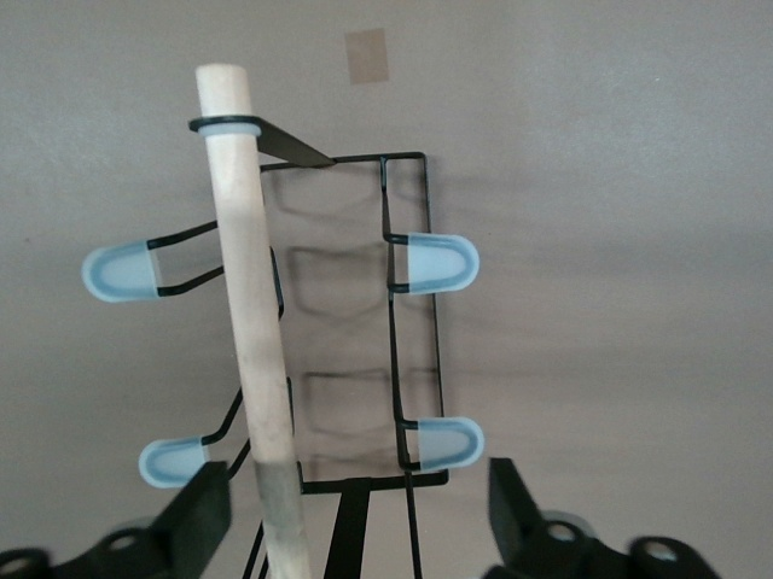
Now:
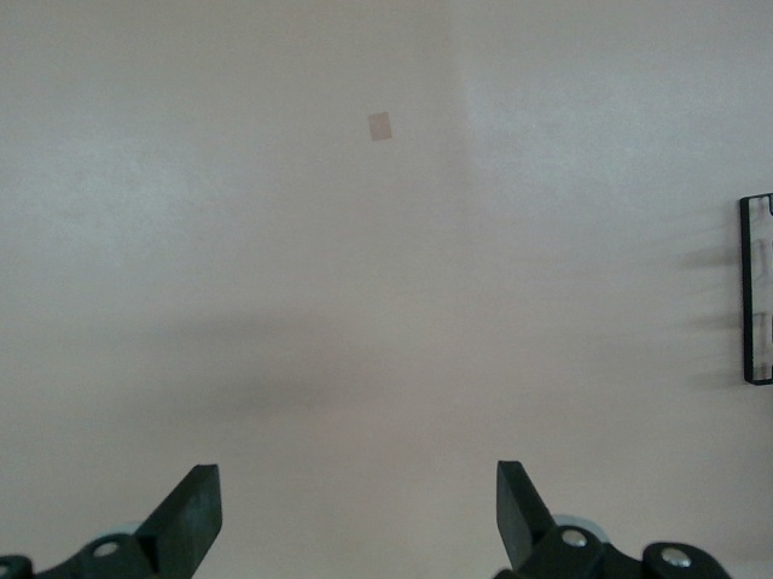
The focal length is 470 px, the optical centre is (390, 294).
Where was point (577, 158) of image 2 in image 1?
[728, 150]
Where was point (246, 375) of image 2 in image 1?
[113, 479]
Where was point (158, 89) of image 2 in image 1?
out of view
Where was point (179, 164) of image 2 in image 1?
out of view
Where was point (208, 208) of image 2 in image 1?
[40, 187]
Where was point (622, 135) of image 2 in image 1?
out of view
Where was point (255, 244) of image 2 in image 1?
hidden
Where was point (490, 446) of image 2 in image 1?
out of view
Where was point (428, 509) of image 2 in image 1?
out of view
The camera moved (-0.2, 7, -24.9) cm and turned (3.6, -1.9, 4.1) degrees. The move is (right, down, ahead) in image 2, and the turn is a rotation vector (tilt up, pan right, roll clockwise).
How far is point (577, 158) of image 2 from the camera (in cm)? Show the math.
Match in image 1: (728, 150)
Lens distortion: small
Corrected for the turn = (728, 150) rotated by (-3.6, 1.9, -4.1) degrees = (735, 154)
Parallax in x = 735 − 577 = 158 px
Pixels from centre = 735 − 390 = 345 px
Depth = (focal length × move right − pixels from centre × move ahead) / parallax = (470 × (-0.2) − 345 × (-24.9)) / 158 = (-94 − (-8590.5)) / 158 = 8496.5 / 158 = 53.8 cm
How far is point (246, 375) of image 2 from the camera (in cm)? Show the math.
Match in image 1: (113, 479)
Lens distortion: small
Corrected for the turn = (113, 479) rotated by (-3.6, 1.9, -4.1) degrees = (141, 529)
Parallax in y = 529 − 375 = 154 px
Pixels from centre = 529 − 294 = 235 px
Depth = (focal length × move down − pixels from centre × move ahead) / parallax = (470 × 7 − 235 × (-24.9)) / 154 = (3290 − (-5851.5)) / 154 = 9141.5 / 154 = 59.4 cm
